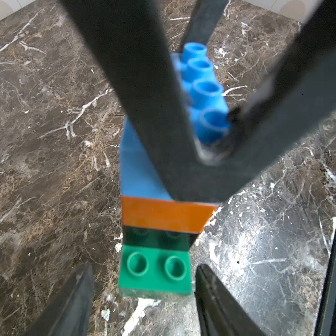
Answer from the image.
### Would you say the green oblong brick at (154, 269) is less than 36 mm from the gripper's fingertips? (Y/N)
Y.

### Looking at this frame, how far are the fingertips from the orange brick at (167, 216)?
5 cm.

